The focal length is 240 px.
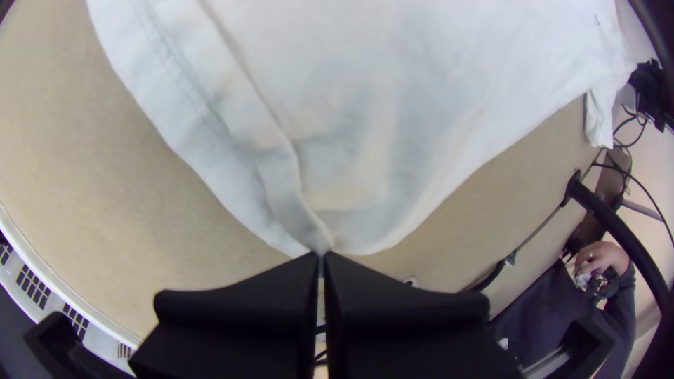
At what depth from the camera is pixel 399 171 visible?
0.432ft

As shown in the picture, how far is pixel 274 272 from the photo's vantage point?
73 mm

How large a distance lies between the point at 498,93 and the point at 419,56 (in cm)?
6.6

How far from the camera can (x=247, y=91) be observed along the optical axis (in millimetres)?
93

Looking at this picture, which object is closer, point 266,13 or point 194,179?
point 266,13

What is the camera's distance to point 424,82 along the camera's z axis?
0.353 feet

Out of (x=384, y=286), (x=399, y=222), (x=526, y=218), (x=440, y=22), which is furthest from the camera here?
(x=526, y=218)

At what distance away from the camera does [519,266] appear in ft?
0.92

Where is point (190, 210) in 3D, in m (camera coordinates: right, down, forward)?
(-0.071, 0.009, 0.120)

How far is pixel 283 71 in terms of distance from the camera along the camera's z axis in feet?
0.31

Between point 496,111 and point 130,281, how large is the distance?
292 millimetres

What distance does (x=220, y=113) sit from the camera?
0.311ft

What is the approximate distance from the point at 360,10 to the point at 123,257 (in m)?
0.21

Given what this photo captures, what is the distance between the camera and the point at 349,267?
8.1 cm

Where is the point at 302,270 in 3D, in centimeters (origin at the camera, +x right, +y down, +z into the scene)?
(-0.6, 2.5, 7.7)

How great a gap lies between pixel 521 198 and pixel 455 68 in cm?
16.5

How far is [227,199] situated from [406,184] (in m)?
0.10

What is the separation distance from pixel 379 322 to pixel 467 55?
0.14m

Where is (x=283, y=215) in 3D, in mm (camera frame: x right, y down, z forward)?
(-18, 11, 121)

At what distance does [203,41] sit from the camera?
76mm

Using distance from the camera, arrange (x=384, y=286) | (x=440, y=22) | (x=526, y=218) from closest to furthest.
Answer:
(x=384, y=286) < (x=440, y=22) < (x=526, y=218)

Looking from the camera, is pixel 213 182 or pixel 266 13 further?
pixel 213 182

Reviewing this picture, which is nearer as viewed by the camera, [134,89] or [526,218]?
[134,89]
